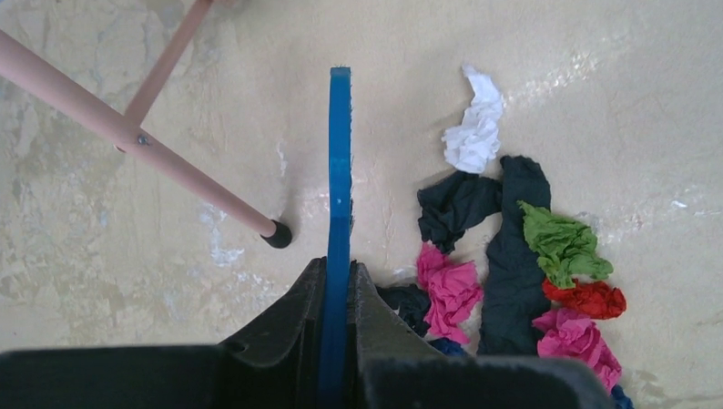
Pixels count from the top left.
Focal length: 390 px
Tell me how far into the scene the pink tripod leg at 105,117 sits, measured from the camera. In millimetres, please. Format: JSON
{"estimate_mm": 167}
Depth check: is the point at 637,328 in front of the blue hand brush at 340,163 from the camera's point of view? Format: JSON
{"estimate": false}
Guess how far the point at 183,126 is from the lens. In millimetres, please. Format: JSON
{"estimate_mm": 324}
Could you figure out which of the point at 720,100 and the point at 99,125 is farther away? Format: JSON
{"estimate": "point at 720,100"}
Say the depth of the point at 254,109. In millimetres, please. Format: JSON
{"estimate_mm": 309}
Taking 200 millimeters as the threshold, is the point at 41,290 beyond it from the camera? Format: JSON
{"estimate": true}
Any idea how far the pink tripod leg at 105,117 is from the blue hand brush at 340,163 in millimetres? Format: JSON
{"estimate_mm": 109}
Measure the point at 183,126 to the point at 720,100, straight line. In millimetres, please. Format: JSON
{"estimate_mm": 384}
